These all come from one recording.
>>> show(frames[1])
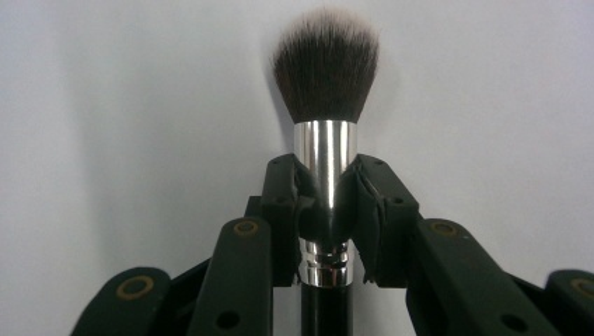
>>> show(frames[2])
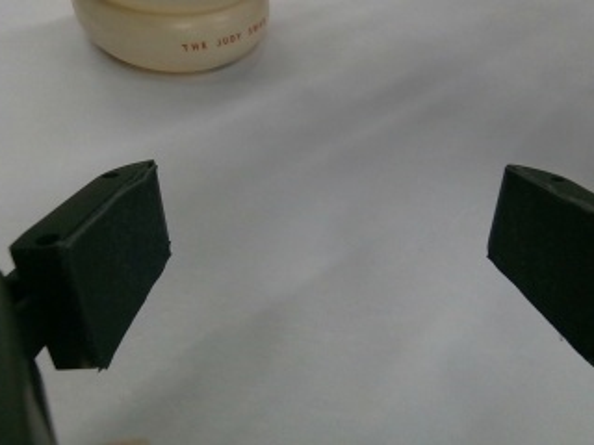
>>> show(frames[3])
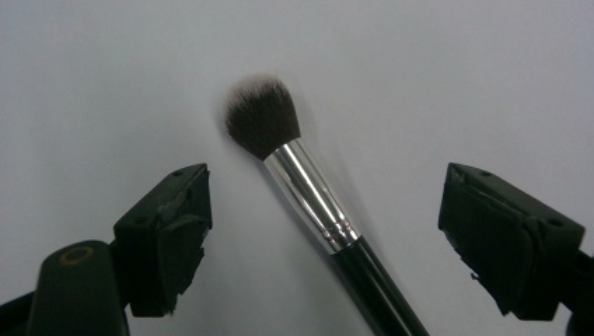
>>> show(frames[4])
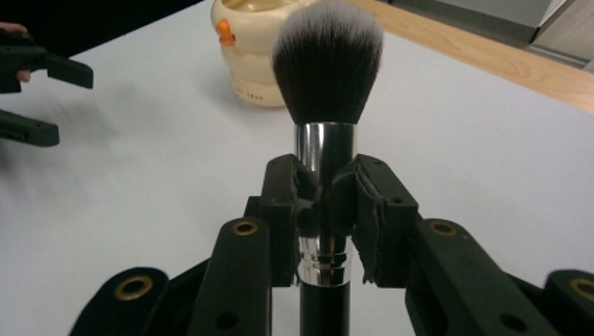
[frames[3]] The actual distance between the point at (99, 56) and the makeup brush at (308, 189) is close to 128 mm.
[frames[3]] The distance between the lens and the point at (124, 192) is 143 mm.
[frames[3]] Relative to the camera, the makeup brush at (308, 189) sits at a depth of 128 mm.
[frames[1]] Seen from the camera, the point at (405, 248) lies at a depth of 73 mm.
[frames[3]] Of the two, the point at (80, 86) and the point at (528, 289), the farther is the point at (80, 86).
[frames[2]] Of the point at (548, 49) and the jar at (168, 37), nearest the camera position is the jar at (168, 37).
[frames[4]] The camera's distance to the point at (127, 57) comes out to 414 mm.
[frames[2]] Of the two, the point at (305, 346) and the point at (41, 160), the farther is the point at (41, 160).
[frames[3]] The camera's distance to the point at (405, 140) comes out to 156 mm.
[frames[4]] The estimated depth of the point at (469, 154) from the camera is 259 mm.
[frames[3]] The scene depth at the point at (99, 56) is 155 mm.
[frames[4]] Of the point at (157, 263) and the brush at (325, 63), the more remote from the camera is the point at (157, 263).
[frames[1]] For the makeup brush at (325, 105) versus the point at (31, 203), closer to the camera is the makeup brush at (325, 105).
